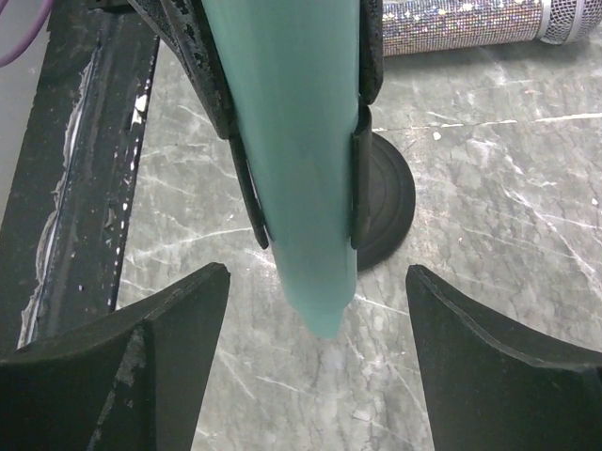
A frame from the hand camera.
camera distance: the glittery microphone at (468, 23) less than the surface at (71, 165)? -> yes
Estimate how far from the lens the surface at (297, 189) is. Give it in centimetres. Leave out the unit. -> 12.1
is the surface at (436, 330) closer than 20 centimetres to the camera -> yes
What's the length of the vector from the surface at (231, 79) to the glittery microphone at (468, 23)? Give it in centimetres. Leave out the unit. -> 27.2
